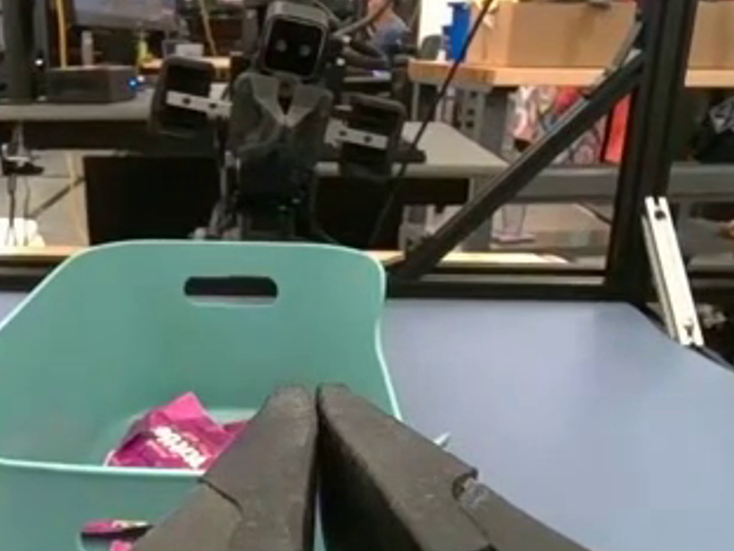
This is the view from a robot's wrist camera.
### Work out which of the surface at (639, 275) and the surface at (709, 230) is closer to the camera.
surface at (639, 275)

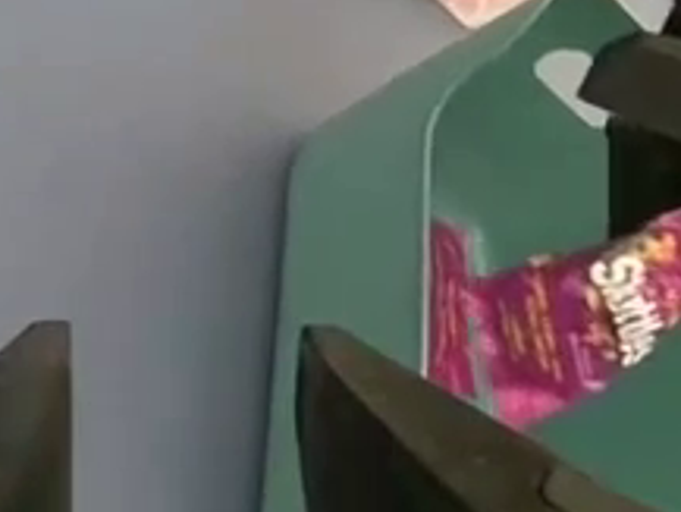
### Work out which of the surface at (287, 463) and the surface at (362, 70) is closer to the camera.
surface at (287, 463)

